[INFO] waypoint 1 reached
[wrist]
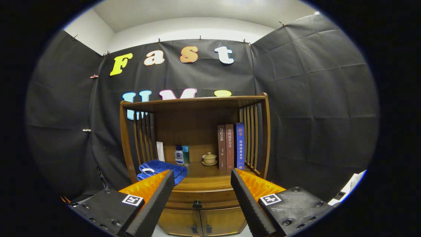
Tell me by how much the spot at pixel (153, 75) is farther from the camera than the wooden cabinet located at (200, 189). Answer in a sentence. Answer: The spot at pixel (153, 75) sits deeper in the scene than the wooden cabinet located at (200, 189), by 69.8 cm.
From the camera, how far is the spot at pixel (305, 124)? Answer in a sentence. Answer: By my estimate, the spot at pixel (305, 124) is 70.0 cm from the camera.
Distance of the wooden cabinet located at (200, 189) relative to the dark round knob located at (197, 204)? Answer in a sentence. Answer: The wooden cabinet located at (200, 189) lies at a distance from the dark round knob located at (197, 204) of about 7.8 cm.
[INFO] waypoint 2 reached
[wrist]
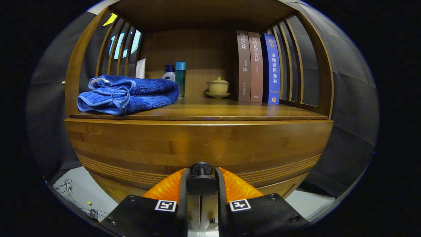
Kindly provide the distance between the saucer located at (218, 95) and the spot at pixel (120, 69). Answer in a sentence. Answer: From the saucer located at (218, 95) to the spot at pixel (120, 69) it is 34.5 cm.
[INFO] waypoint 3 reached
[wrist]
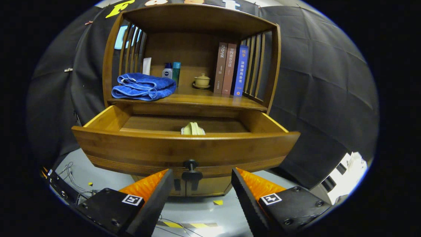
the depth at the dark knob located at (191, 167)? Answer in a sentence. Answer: The camera is separated from the dark knob located at (191, 167) by 18.9 cm.
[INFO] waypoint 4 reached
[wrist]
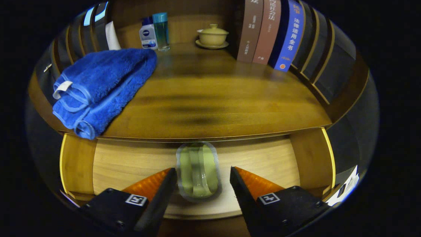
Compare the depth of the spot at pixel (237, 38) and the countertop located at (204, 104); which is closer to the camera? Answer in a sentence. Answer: Between the spot at pixel (237, 38) and the countertop located at (204, 104), the one more in the foreground is the countertop located at (204, 104).
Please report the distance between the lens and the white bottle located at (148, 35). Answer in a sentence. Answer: Seen from the camera, the white bottle located at (148, 35) lies at a depth of 22.0 cm.
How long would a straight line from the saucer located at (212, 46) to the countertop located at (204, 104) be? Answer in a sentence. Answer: A string stretched from the saucer located at (212, 46) to the countertop located at (204, 104) would measure 20.8 cm.
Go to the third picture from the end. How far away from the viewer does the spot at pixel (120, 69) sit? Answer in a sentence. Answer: The spot at pixel (120, 69) lies at roughly 28.4 cm from the camera.
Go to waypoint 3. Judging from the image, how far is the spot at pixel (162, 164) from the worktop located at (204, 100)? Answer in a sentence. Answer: The worktop located at (204, 100) lies at a distance from the spot at pixel (162, 164) of about 26.0 cm.
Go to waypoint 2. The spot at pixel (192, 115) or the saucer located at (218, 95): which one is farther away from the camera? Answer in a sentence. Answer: In terms of distance to the camera, between the spot at pixel (192, 115) and the saucer located at (218, 95) the larger belongs to the saucer located at (218, 95).
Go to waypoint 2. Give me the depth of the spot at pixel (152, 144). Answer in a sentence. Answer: The range from the camera to the spot at pixel (152, 144) is 12.7 cm.
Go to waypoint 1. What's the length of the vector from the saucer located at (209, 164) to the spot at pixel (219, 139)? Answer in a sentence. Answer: The 3D distance between the saucer located at (209, 164) and the spot at pixel (219, 139) comes to 19.0 cm.
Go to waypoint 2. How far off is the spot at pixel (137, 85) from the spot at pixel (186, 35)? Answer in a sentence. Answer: The distance separating the spot at pixel (186, 35) and the spot at pixel (137, 85) is roughly 42.6 cm.
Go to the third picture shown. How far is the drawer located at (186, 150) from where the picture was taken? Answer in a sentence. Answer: The photo places the drawer located at (186, 150) at a depth of 18.3 cm.
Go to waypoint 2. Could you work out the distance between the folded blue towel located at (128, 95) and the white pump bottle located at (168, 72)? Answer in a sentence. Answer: Measured point to point, the folded blue towel located at (128, 95) and the white pump bottle located at (168, 72) are 31.1 cm apart.
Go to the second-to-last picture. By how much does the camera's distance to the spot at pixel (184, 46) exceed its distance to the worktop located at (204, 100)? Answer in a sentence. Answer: The range offset of the spot at pixel (184, 46) beyond the worktop located at (204, 100) is 15.2 cm.
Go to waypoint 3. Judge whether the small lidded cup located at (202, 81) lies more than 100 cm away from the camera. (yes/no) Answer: No.
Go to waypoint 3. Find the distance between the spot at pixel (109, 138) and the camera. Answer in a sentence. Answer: The distance from the camera to the spot at pixel (109, 138) is 14.6 cm.
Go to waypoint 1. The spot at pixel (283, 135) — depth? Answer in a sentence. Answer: The distance between the lens and the spot at pixel (283, 135) is 89.6 cm.
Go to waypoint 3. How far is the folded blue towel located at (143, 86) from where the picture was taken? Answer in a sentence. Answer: The z-distance from the camera to the folded blue towel located at (143, 86) is 31.8 cm.
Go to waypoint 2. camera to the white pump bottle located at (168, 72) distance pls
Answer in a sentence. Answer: The white pump bottle located at (168, 72) has a depth from the camera of 38.7 cm.
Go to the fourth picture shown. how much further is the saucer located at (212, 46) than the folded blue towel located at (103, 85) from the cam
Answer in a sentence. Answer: The extra depth of the saucer located at (212, 46) over the folded blue towel located at (103, 85) is 15.1 cm.
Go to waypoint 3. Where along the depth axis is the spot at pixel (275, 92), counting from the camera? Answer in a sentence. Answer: The camera sees the spot at pixel (275, 92) at a depth of 89.0 cm.
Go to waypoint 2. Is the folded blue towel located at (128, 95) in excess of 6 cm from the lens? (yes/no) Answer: Yes.
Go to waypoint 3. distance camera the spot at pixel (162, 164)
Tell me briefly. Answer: The spot at pixel (162, 164) sits 18.9 cm from the camera.
